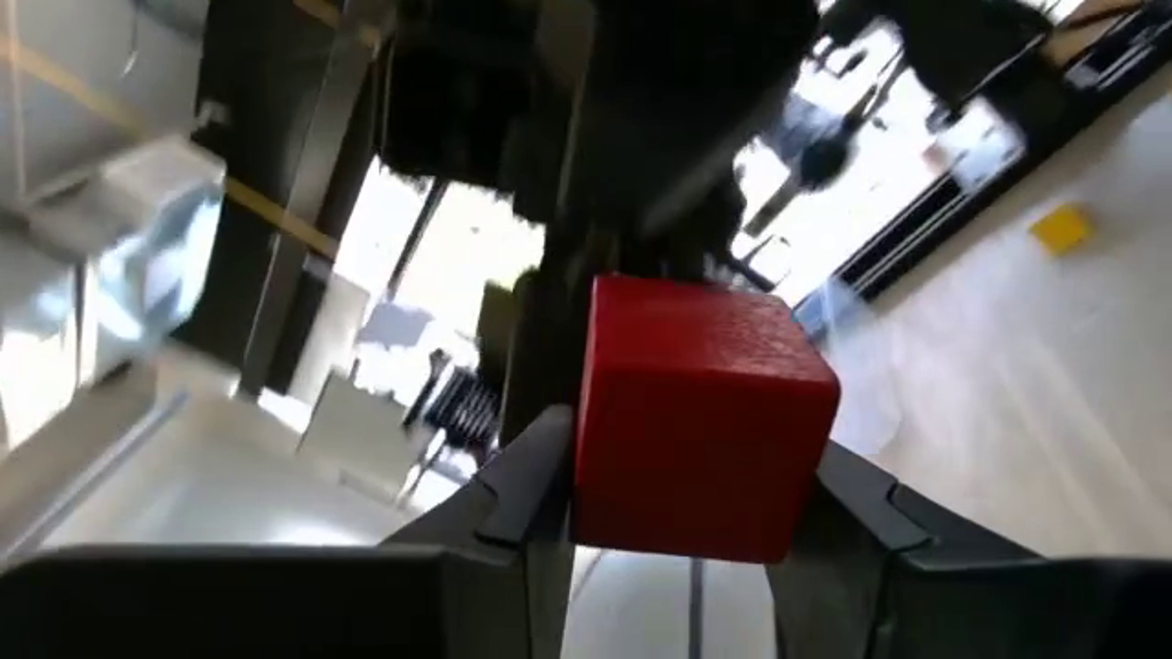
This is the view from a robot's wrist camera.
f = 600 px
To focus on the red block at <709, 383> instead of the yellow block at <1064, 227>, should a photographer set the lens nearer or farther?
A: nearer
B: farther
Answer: A
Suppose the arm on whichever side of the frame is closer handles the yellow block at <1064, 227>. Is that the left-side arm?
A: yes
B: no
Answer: B
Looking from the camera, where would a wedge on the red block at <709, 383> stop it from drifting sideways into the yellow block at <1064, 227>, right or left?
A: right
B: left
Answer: A
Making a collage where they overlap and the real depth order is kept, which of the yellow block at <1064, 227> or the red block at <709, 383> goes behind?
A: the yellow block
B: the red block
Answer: A
